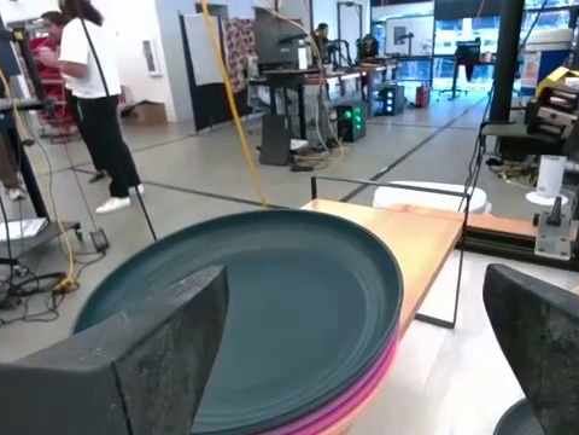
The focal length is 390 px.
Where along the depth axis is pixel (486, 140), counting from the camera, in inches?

Roughly 39.4 in

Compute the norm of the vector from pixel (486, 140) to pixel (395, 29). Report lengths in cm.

Roughly 446.3 cm

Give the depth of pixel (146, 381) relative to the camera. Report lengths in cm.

Roughly 6.9 cm

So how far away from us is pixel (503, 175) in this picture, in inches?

Roughly 125.7 in

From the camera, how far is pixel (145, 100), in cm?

Roughly 610.9 cm

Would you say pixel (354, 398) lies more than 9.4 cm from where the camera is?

Yes

